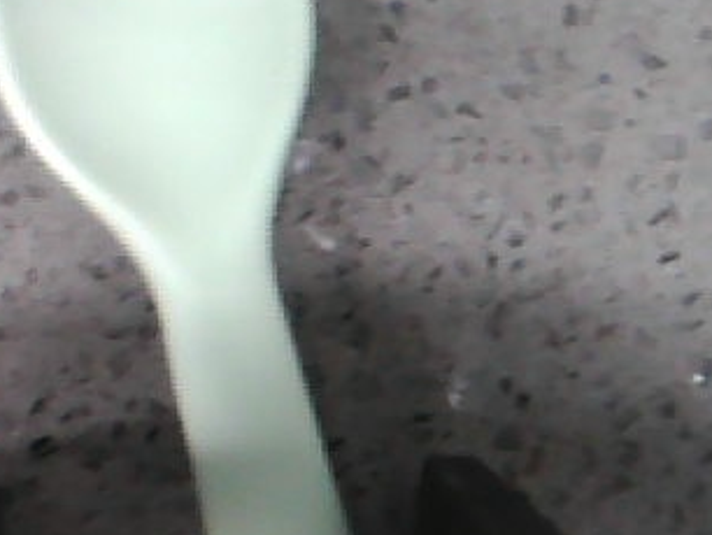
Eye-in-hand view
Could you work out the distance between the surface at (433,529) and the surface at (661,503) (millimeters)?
40 mm
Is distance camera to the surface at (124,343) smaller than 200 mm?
Yes
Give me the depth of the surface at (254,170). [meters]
0.122 m
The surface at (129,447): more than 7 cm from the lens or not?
Yes
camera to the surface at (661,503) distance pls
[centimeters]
14.4 cm
